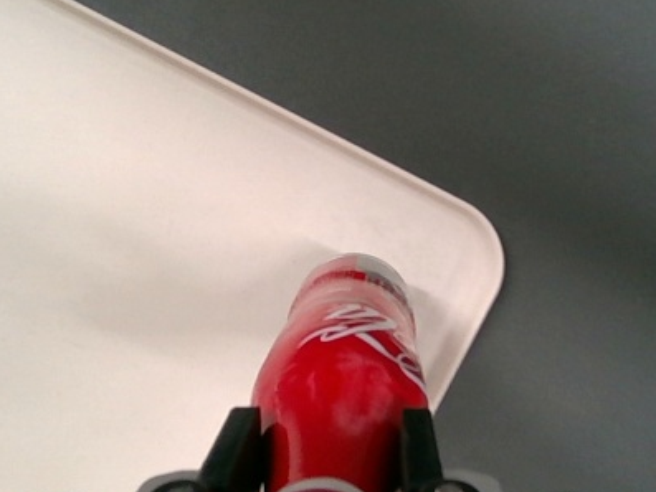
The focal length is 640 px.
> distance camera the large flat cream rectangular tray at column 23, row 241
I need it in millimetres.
around 345 mm
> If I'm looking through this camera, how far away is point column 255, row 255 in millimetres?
around 337 mm
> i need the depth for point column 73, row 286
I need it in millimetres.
around 344 mm
